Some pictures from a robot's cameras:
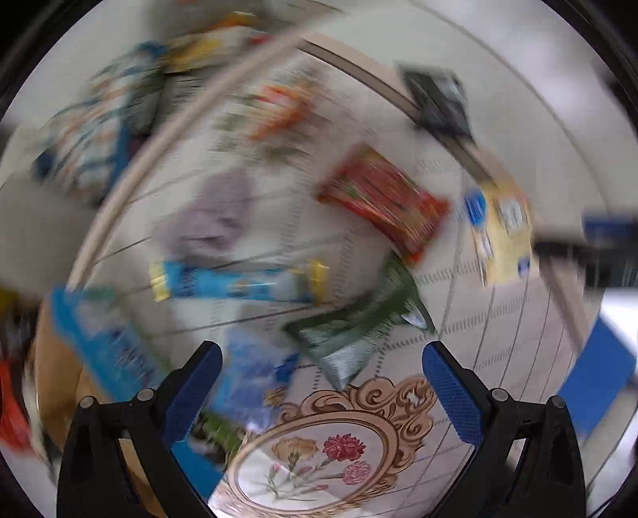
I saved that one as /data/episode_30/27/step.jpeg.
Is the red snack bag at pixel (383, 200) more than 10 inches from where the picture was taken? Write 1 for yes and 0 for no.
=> 0
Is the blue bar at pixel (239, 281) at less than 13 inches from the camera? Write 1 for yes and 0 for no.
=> 1
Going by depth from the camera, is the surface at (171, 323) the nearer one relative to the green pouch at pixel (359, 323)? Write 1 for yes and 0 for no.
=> 0
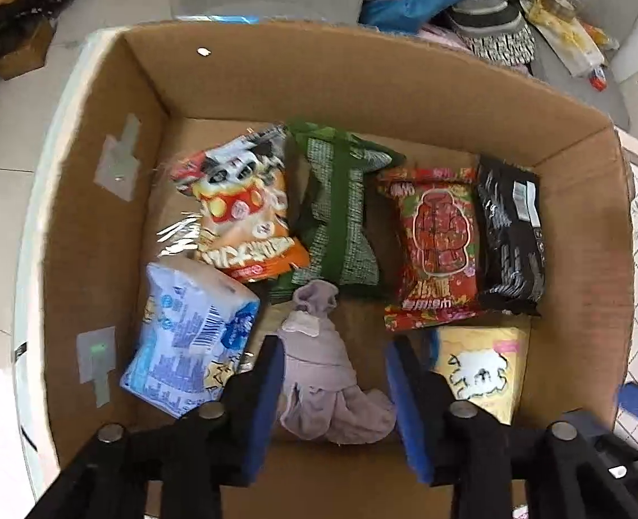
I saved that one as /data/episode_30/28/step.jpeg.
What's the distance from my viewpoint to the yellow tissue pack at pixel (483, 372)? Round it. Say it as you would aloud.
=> eight inches
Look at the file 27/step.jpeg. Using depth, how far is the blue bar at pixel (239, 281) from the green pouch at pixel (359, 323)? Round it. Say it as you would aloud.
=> four inches
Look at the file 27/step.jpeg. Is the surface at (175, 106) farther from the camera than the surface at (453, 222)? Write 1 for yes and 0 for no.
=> 1
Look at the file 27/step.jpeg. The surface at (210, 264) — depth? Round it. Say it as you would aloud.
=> nine inches
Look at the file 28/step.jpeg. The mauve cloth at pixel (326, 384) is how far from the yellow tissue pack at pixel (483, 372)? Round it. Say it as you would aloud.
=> four inches
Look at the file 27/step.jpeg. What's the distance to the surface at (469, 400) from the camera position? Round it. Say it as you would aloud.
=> three inches
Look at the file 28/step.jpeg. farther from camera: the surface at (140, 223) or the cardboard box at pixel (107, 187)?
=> the surface at (140, 223)
